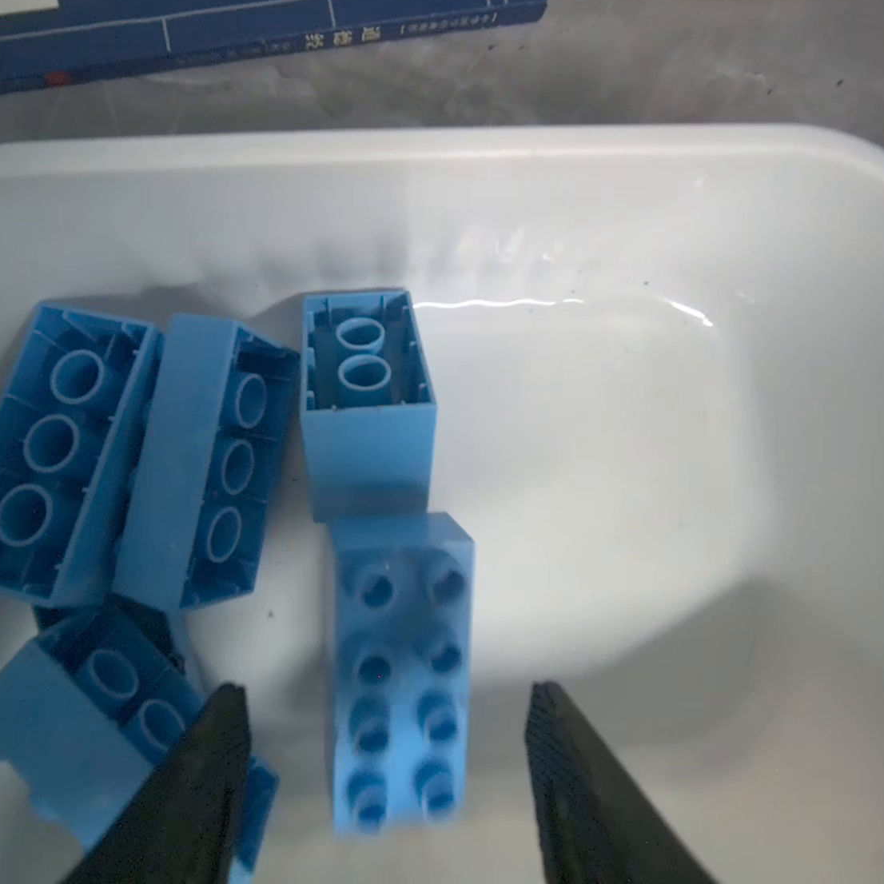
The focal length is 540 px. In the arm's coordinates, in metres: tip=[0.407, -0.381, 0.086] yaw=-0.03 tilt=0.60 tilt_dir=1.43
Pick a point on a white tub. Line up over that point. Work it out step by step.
White tub: pixel (738, 475)
Going straight down, the gripper lands at: (383, 681)
Offset right in the image ≈ 0.116 m
Offset up in the image ≈ 0.039 m
Image right, in the arm's axes = (cos(yaw), sin(yaw)) = (cos(-0.03), sin(-0.03)) = (1.000, -0.030)
Image up, in the arm's axes = (-sin(yaw), cos(yaw)) = (0.030, 1.000)
Move = offset right · image right + offset up · image up = 0.116 · (1.000, -0.030) + 0.039 · (0.030, 1.000) = (0.117, 0.036) m
Target = tip + move = (0.407, -0.381) + (0.117, 0.036) = (0.524, -0.345) m
Length of the move = √(0.117² + 0.036²) = 0.122 m
Lined up before the move (within 0.02 m)? 0.122 ≥ 0.02, so no
